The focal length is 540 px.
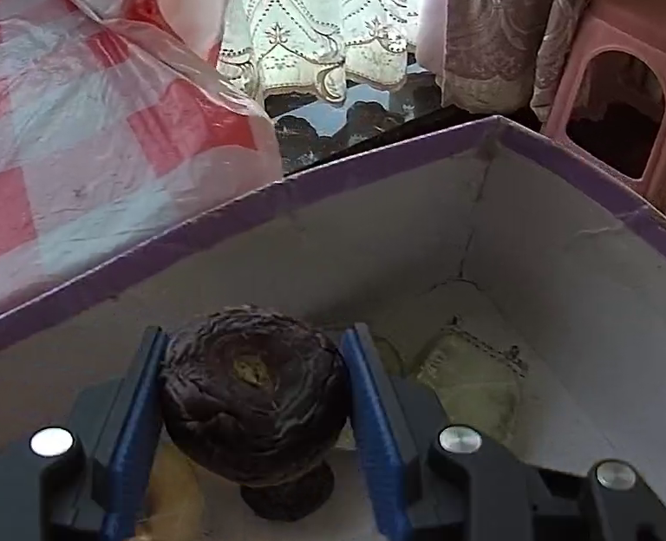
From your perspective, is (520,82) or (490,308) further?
(520,82)

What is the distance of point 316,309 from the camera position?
26.2 centimetres

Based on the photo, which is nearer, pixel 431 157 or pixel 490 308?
pixel 431 157

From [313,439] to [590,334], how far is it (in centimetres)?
18.9

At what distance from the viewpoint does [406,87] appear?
1143 millimetres

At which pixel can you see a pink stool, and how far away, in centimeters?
(656, 14), 76.6 centimeters

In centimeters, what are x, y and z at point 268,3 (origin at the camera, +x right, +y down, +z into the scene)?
(-11.7, -52.0, 95.1)

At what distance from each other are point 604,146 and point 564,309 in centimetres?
105.9

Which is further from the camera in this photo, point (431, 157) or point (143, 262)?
point (431, 157)

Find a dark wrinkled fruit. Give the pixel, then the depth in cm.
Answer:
(251, 398), 10.1 cm

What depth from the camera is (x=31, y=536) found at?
0.056 meters

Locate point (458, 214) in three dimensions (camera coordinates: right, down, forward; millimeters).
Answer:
(63, -27, 263)

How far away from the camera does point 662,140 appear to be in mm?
850

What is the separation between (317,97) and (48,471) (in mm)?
1132

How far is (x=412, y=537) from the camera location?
7.1 cm

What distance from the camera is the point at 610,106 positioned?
48.09 inches

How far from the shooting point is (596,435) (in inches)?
9.69

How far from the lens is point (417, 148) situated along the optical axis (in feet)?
0.713

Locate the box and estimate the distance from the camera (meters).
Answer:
[609,192], 0.200 meters

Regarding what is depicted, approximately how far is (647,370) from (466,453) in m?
0.184
